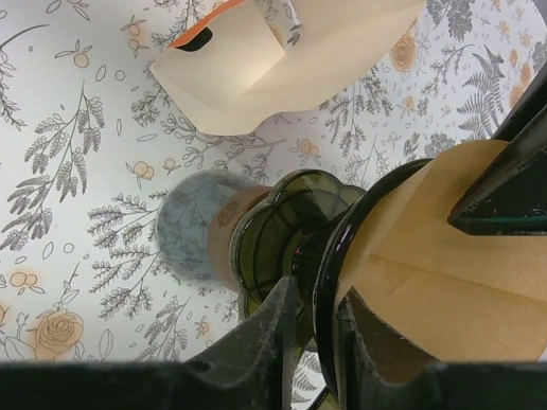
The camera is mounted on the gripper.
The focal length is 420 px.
[request] Should the hand be moved left or right to match up with the tan-brown paper coffee filter at (x=471, y=298)? Reply in plain English.
[reply] Easy: right.
[request] Should the hand be moved left or right to match up with the thin tan paper cone filter at (x=353, y=20)? Reply in plain English.
[reply] Easy: right.
[request] Along the gripper's forward direction, how far do the fingertips have left to the thin tan paper cone filter at (x=353, y=20)? Reply in plain English.
[reply] The thin tan paper cone filter at (x=353, y=20): 218mm.
[request] I need the approach-axis distance from the fingertips to the tan-brown paper coffee filter at (x=471, y=298). Reply in plain English.
[reply] The tan-brown paper coffee filter at (x=471, y=298): 11mm.
